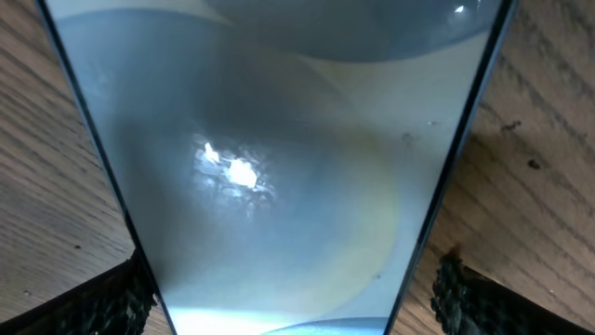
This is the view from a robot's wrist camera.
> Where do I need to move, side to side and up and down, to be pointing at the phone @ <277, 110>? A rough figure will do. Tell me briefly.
Translate 0 cm to the left and 6 cm up.
